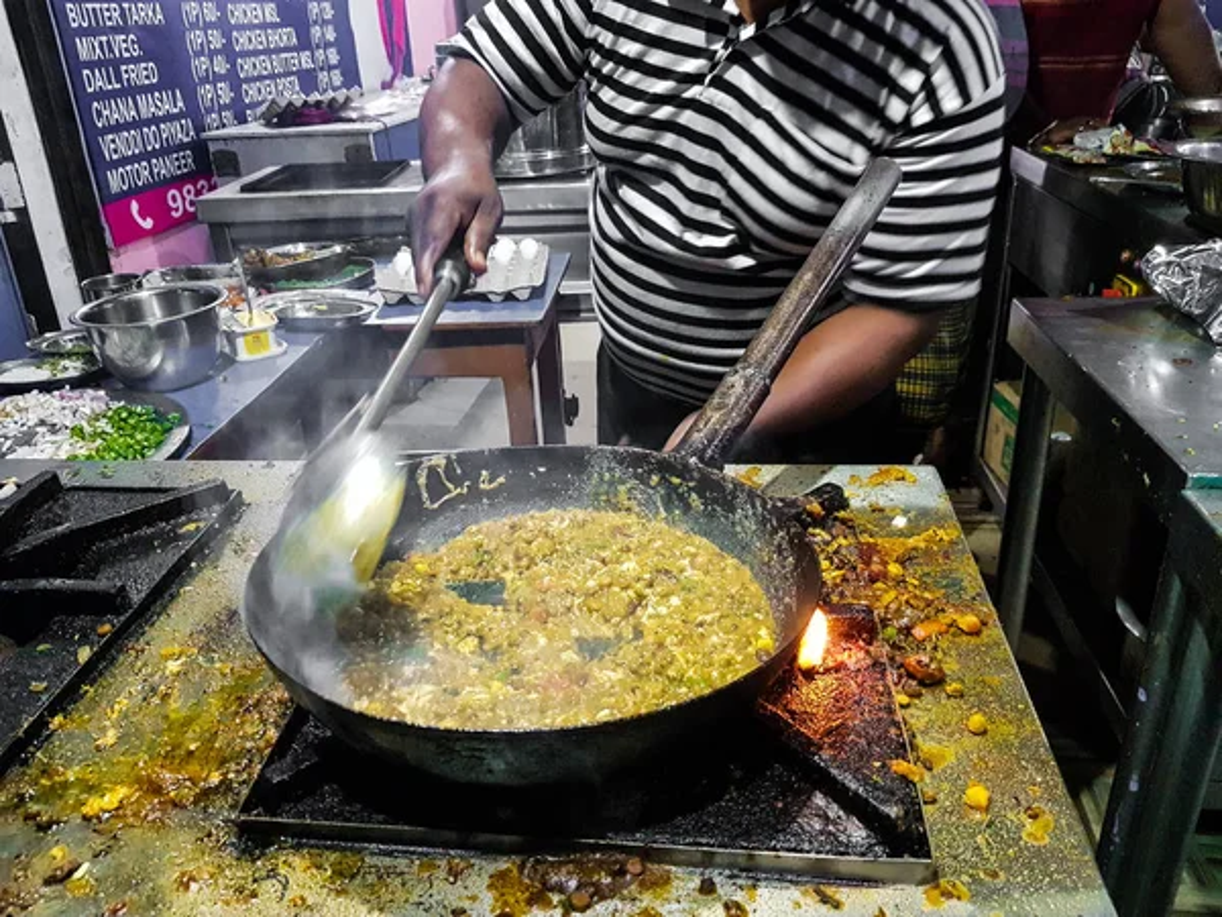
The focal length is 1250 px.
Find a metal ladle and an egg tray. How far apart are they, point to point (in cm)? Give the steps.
Metal ladle: pixel (359, 471), depth ~ 85.9 cm
Egg tray: pixel (483, 286), depth ~ 180.4 cm
Difference across the image ~ 25.9 cm
Depth difference = 180.4 - 85.9 = 94.5 cm
Total distance = sqrt(difference across the image**2 + depth difference**2) = sqrt(25.9**2 + 94.5**2) = 98.0 cm
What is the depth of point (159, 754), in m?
0.765
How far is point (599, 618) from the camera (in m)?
0.823
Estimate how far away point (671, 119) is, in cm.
105.4
